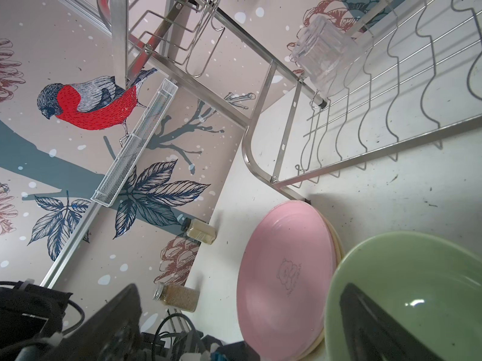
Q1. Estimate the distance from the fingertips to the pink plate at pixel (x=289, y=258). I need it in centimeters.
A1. ~23.6 centimetres.

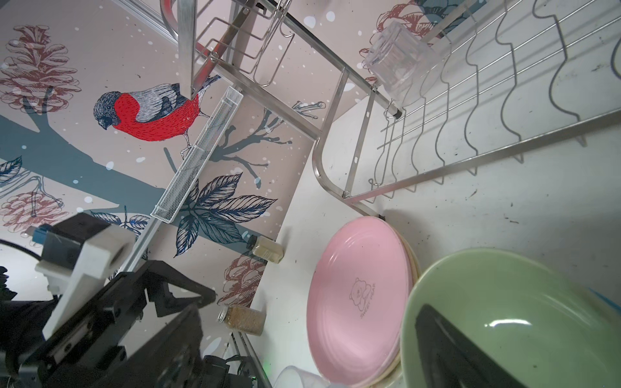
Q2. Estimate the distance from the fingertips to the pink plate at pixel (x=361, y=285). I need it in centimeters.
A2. ~24.1 centimetres.

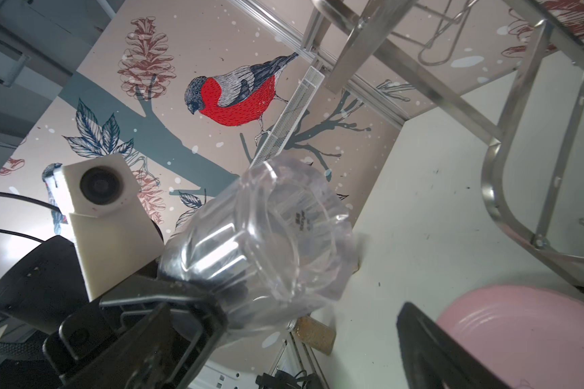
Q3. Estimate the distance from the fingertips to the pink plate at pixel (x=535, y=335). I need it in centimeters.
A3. ~29.7 centimetres.

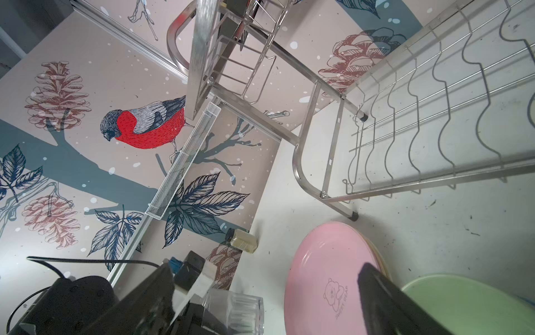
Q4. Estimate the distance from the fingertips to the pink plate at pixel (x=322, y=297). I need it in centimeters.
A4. ~27.7 centimetres.

